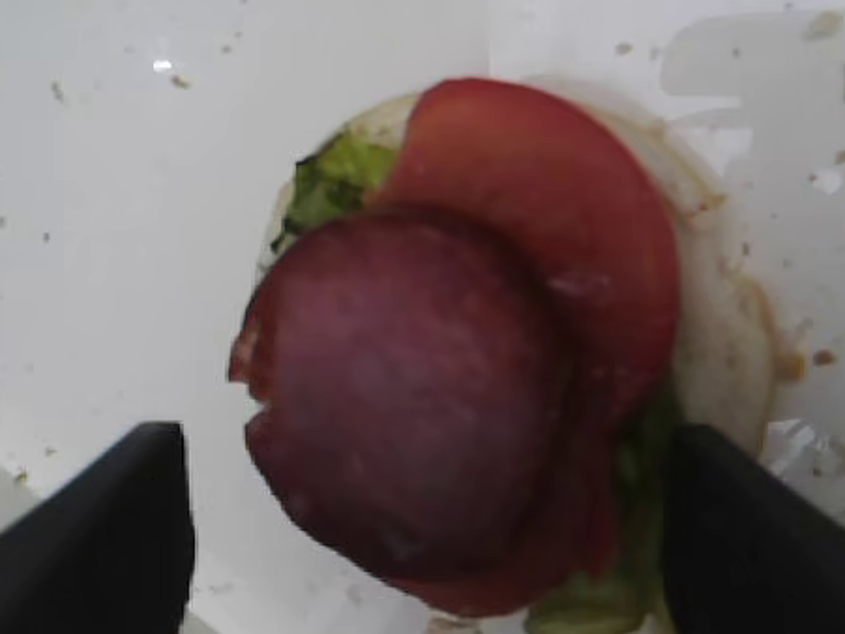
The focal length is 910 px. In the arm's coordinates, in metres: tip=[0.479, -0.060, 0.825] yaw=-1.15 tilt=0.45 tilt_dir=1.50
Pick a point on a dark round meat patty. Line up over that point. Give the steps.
Dark round meat patty: at (407, 392)
Where the gripper would land: (457, 463)
Gap right in the image ~ -0.008 m
Gap up in the image ~ 0.010 m
Image right, in the arm's axes = (cos(yaw), sin(yaw)) = (cos(-1.15), sin(-1.15)) = (0.408, -0.913)
Image up, in the arm's axes = (-sin(yaw), cos(yaw)) = (0.913, 0.408)
Move = gap right * image right + gap up * image up = -0.008 * (0.408, -0.913) + 0.010 * (0.913, 0.408) = (0.006, 0.011) m
Goal = tip + move = (0.479, -0.060) + (0.006, 0.011) = (0.485, -0.049) m
Length of the move = sqrt(0.006**2 + 0.011**2) = 0.013 m
Already lined up (within 0.02 m)? 0.013 < 0.02, so yes
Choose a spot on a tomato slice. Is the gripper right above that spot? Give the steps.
Tomato slice: at (574, 196)
Where the gripper would land: (457, 463)
Gap right in the image ~ 0.013 m
Gap up in the image ~ 0.038 m
Image right, in the arm's axes = (cos(yaw), sin(yaw)) = (cos(-1.15), sin(-1.15)) = (0.408, -0.913)
Image up, in the arm's axes = (-sin(yaw), cos(yaw)) = (0.913, 0.408)
Move = gap right * image right + gap up * image up = 0.013 * (0.408, -0.913) + 0.038 * (0.913, 0.408) = (0.040, 0.004) m
Goal = tip + move = (0.479, -0.060) + (0.040, 0.004) = (0.519, -0.056) m
Length of the move = sqrt(0.040**2 + 0.004**2) = 0.040 m
Lined up (within 0.02 m)? 0.040 >= 0.02, so no
